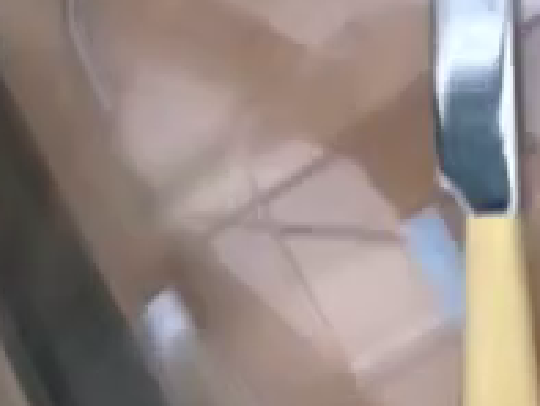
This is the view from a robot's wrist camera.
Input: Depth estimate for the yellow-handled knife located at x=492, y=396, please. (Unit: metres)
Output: About 0.175 metres
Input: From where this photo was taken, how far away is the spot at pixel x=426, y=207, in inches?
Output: About 7.5 inches
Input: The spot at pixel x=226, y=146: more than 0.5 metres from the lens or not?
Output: No
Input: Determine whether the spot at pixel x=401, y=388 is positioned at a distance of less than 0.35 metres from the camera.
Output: Yes
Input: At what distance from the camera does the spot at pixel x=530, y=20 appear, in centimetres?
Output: About 18.1 centimetres
